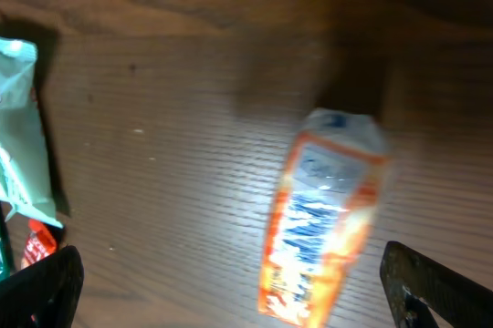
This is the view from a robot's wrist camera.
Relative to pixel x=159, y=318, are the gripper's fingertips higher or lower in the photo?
Higher
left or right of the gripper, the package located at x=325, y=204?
Right
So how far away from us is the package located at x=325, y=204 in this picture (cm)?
8.6 centimeters
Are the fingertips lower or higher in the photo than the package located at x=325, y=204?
Lower
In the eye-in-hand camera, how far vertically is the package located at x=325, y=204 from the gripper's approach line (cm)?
2.4 centimeters up
